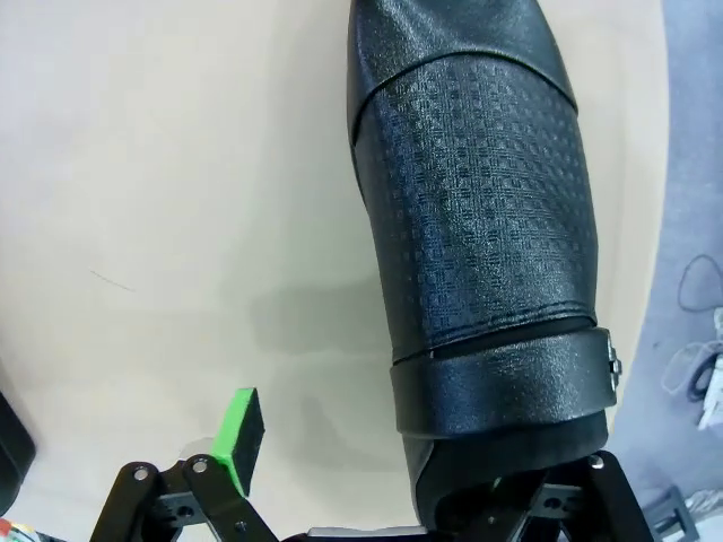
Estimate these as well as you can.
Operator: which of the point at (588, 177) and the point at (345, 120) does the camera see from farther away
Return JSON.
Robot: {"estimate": "point at (345, 120)"}
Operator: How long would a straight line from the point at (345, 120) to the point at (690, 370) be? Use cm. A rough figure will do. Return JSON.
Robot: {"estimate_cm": 193}
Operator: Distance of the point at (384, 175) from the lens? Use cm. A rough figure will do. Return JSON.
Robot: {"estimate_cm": 12}
